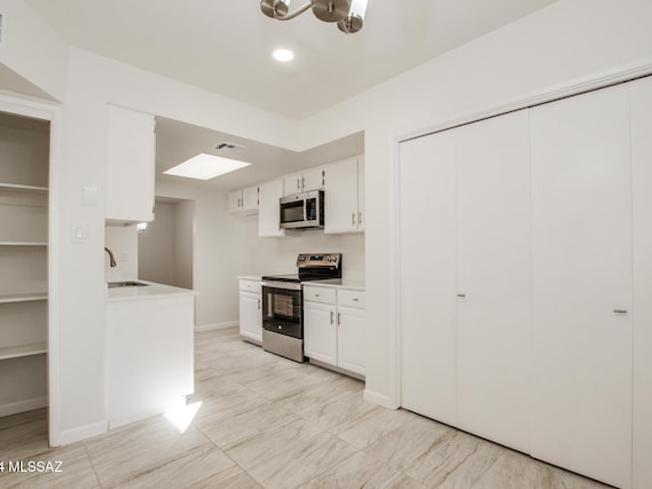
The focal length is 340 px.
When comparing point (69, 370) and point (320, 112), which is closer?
point (69, 370)

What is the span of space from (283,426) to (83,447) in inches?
49.0

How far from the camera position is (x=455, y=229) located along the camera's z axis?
7.65 ft

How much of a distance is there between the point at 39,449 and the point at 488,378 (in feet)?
9.29

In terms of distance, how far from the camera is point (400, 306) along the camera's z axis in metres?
2.65

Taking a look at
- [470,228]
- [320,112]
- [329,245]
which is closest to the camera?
[470,228]

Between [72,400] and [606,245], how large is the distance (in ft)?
10.7

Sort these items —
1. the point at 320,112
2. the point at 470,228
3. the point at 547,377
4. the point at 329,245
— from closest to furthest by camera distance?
the point at 547,377
the point at 470,228
the point at 320,112
the point at 329,245

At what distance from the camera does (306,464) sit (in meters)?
1.96

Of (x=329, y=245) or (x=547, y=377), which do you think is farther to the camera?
(x=329, y=245)

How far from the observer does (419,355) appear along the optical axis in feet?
8.31

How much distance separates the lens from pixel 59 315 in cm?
217

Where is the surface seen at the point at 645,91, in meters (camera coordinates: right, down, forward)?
(1.56, -0.75, 1.64)

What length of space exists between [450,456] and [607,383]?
3.08 feet

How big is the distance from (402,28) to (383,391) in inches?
101

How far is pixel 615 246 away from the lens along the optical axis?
1711mm

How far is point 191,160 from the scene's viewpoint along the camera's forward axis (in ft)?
13.7

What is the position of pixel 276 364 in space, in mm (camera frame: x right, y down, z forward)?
(-538, 1320, 3733)

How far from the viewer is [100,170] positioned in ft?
7.69

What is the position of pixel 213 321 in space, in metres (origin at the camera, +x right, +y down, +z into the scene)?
(-1.81, 1.24, 5.49)

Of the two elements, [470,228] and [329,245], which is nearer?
[470,228]

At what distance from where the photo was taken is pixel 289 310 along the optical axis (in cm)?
389

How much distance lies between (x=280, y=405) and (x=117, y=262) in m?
2.68
